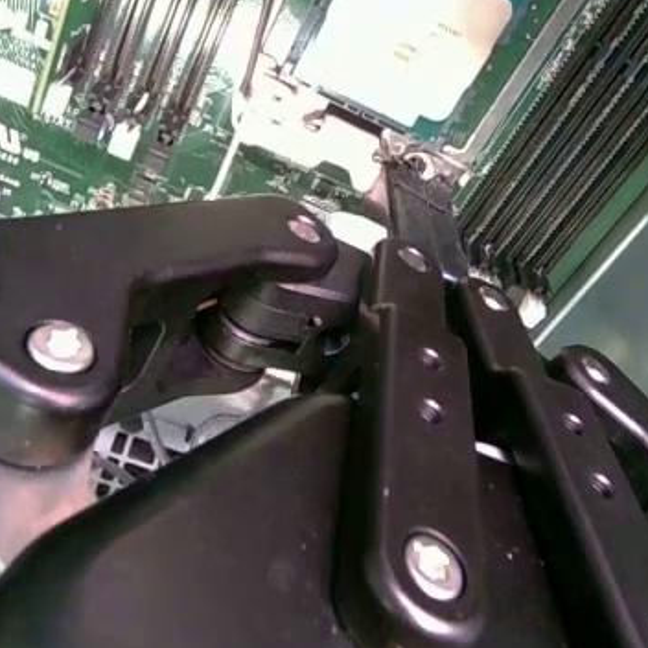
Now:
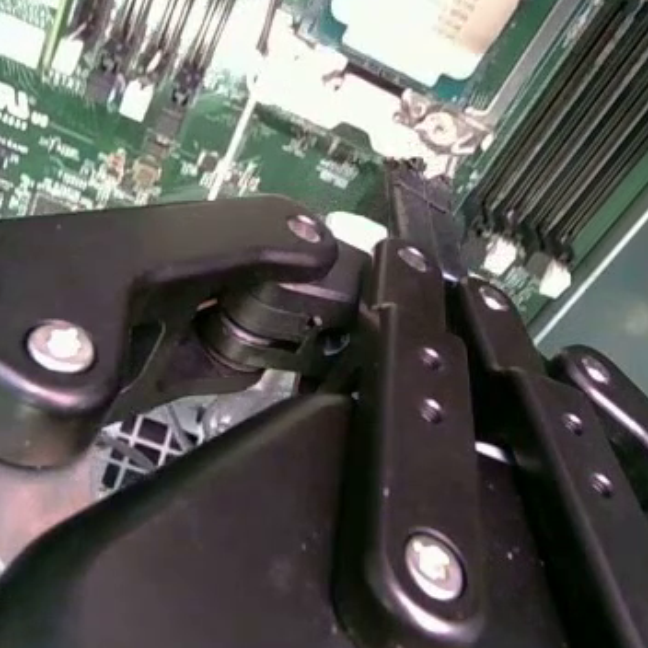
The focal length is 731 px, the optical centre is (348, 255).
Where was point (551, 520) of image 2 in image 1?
on the gripper
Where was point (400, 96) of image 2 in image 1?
[379, 136]
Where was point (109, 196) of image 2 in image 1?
hidden
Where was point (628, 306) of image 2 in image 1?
[601, 337]
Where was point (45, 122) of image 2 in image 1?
[36, 157]
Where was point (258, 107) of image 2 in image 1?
[242, 147]
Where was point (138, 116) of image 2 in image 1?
[126, 155]
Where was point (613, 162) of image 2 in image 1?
[587, 198]
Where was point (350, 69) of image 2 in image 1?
[331, 109]
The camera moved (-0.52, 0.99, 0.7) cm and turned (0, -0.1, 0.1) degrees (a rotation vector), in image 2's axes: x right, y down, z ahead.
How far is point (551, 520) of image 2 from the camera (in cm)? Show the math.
In image 1: it moves with the camera, so can't triangulate
Depth: about 8.2 cm
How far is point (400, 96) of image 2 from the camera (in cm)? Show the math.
In image 1: (379, 136)
Lens distortion: small
Corrected for the turn = (379, 136) rotated by (0, 0.1, -0.1) degrees = (380, 136)
Parallax in y = 136 - 96 = 40 px
Pixels from centre = 136 - 255 = -119 px
Depth = (focal length * move down - pixels from centre * move ahead) / parallax = (731 * 0.99 - (-119) * 0.7) / 40 = (723.69 - (-83.3)) / 40 = 806.99 / 40 = 20.2 cm
